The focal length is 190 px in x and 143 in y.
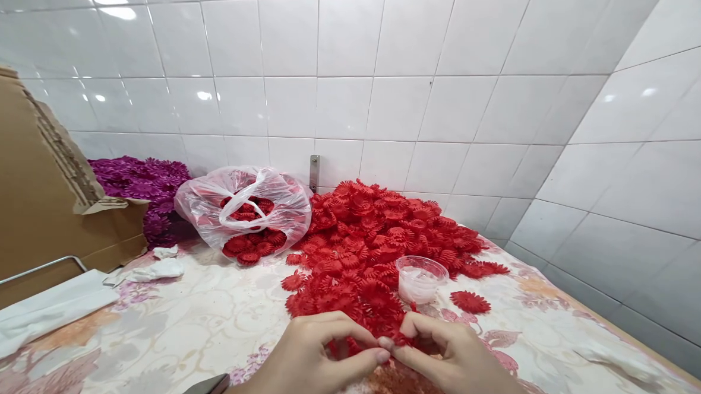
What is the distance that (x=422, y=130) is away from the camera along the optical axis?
567mm

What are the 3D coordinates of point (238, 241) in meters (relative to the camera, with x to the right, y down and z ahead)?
(-0.229, 0.120, 0.352)

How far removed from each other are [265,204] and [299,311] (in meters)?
0.331

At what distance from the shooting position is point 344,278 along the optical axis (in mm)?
294

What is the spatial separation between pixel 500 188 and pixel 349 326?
0.699m

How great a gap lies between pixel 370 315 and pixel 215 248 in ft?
0.968

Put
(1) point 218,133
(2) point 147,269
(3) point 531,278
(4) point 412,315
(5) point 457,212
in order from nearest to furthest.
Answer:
(4) point 412,315 < (2) point 147,269 < (3) point 531,278 < (1) point 218,133 < (5) point 457,212

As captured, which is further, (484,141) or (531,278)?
(484,141)

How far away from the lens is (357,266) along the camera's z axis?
1.118 feet

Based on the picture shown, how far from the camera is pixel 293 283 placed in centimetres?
28.6

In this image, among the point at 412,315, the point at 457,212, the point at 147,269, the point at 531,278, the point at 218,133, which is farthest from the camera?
the point at 457,212

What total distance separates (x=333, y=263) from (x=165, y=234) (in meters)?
0.416

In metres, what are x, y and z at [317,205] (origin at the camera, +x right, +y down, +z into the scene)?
(-0.086, 0.030, 0.477)

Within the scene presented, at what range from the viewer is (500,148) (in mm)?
597

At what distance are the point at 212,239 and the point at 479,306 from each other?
0.454 metres

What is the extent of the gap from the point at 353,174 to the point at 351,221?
0.251m

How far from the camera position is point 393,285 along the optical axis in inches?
11.96

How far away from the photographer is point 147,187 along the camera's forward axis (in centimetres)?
36.0

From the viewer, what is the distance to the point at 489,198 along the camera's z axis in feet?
2.203

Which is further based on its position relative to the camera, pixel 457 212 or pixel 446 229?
pixel 457 212

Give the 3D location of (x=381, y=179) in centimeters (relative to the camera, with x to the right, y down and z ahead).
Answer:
(9.7, -7.3, 63.5)

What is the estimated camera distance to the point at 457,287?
1.116 feet
